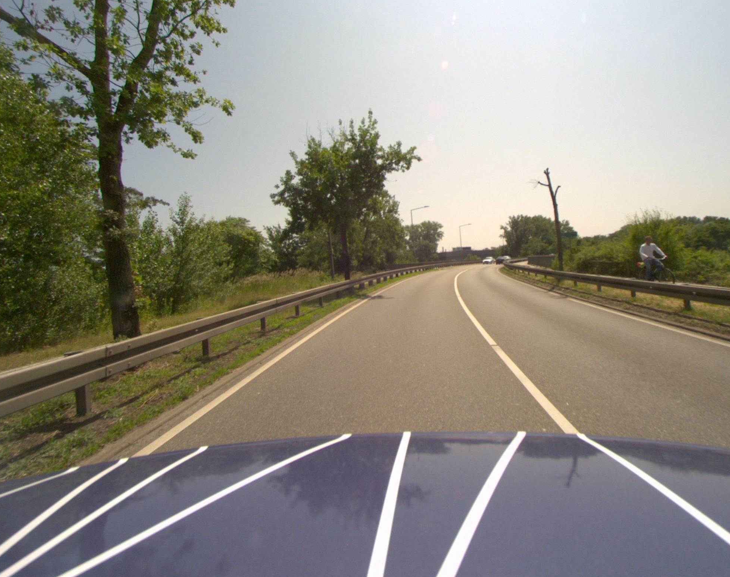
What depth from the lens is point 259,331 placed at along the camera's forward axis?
7.85 m

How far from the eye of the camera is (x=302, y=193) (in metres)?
14.4

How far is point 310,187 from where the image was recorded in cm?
1398

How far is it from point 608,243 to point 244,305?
792 inches

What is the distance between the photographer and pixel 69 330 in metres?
10.5

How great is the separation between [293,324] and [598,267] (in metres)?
16.3

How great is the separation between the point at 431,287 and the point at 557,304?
835 centimetres

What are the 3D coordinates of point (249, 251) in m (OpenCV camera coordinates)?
(-7.34, -2.48, 23.10)

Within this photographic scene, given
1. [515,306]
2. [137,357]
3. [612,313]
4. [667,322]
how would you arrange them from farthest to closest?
1. [515,306]
2. [612,313]
3. [667,322]
4. [137,357]

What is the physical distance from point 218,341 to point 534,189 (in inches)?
609

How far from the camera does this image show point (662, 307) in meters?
7.82

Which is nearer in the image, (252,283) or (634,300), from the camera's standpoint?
(634,300)

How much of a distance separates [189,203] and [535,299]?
1428 cm

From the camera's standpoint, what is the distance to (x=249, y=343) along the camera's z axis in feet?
24.3

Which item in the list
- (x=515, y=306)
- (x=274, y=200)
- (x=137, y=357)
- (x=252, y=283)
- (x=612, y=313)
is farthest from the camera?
(x=252, y=283)

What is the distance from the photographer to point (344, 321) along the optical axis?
9602 mm

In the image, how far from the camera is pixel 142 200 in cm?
2032

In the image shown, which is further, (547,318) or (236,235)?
(236,235)

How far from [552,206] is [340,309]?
36.7 feet

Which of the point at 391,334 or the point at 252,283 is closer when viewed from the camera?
the point at 391,334

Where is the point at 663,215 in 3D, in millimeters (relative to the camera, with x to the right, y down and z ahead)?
(12458, -2986, 12427)

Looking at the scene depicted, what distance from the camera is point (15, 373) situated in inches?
275

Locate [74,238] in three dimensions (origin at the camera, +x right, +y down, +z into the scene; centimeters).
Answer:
(-722, -133, 953)
